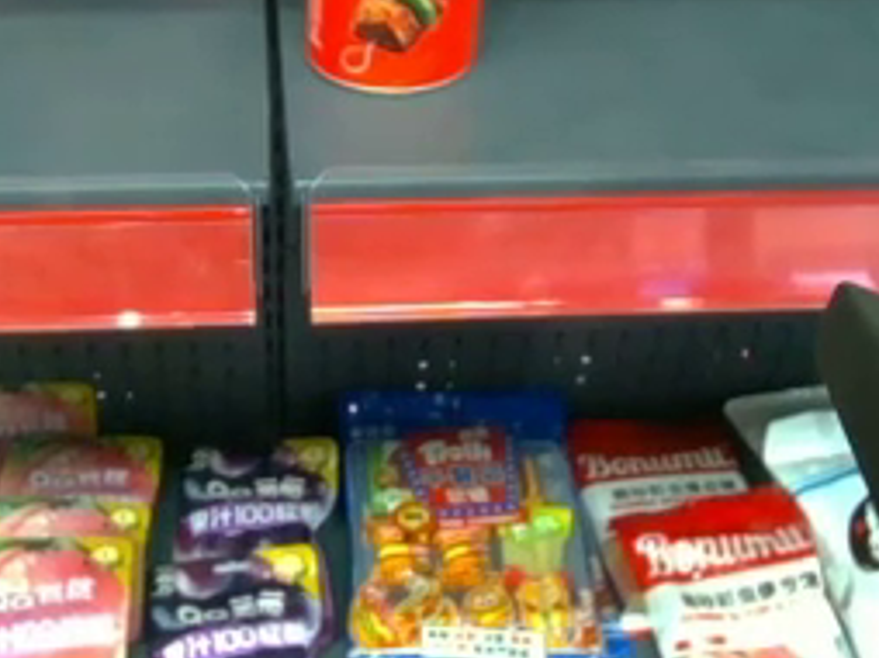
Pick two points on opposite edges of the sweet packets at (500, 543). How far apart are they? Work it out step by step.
Actual size: about 15.1 cm
Edges: (351, 543), (583, 543)
Apparent size = 583 - 351 = 232 px
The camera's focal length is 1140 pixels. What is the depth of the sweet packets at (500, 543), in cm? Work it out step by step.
Distance = focal length * actual size / apparent size = 1140 * 15.1 / 232 = 74.2 cm
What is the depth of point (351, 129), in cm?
39.9
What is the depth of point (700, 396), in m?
0.86
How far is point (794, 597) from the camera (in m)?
0.71
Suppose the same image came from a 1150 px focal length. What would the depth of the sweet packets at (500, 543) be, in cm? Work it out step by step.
Distance = focal length * actual size / apparent size = 1150 * 15.1 / 232 = 74.8 cm
